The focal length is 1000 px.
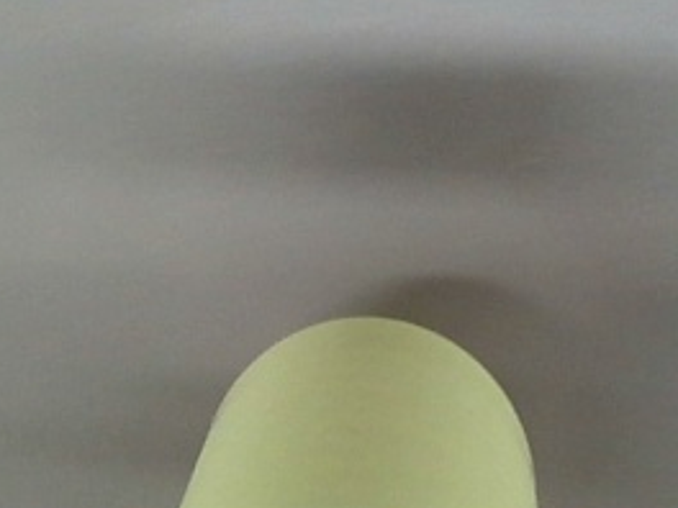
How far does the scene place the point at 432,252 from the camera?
268 millimetres

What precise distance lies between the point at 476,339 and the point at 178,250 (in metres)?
0.085

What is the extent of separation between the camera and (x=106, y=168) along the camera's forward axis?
0.276 metres

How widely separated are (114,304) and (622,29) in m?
0.156

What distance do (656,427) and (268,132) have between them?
0.437 feet

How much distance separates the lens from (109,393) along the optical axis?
29.0 centimetres

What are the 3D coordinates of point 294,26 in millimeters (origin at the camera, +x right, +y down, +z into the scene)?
(-11, -59, 261)

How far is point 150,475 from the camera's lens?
0.961ft

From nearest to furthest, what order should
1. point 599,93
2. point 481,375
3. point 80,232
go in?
point 481,375 → point 599,93 → point 80,232

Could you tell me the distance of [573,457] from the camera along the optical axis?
10.78 inches

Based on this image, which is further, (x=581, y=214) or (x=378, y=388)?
(x=581, y=214)

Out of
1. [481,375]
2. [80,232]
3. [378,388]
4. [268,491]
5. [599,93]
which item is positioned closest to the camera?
[268,491]

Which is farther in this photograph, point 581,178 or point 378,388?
point 581,178

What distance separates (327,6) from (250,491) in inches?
6.00

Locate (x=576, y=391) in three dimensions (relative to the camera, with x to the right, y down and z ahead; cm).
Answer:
(6.6, 3.8, 27.0)

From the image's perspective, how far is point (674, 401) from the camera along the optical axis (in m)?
0.266

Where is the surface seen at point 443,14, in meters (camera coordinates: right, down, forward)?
(0.027, -0.062, 0.255)

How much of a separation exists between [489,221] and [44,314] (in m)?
0.128

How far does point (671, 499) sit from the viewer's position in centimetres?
27.2

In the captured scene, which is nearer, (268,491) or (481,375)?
(268,491)

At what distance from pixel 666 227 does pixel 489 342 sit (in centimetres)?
5.7

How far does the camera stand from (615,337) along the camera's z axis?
0.870 feet

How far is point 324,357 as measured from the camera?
0.186 metres
